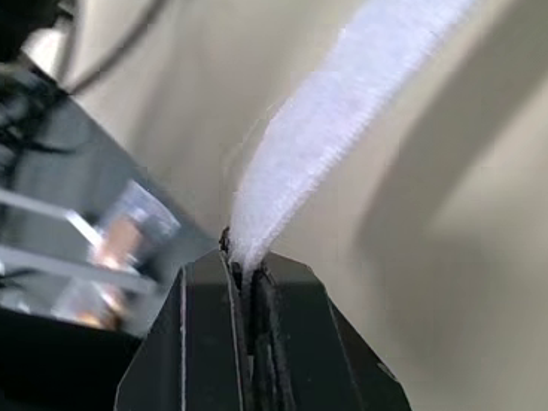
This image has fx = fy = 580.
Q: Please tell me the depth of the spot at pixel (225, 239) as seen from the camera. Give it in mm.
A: Roughly 102 millimetres.
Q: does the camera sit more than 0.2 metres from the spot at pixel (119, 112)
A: Yes.
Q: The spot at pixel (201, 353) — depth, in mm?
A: Roughly 66 millimetres.
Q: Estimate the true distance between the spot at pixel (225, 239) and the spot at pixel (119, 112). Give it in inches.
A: Roughly 7.3 inches.
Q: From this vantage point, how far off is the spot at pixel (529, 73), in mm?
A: Roughly 126 millimetres.
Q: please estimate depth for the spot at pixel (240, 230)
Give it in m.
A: Roughly 0.094 metres.
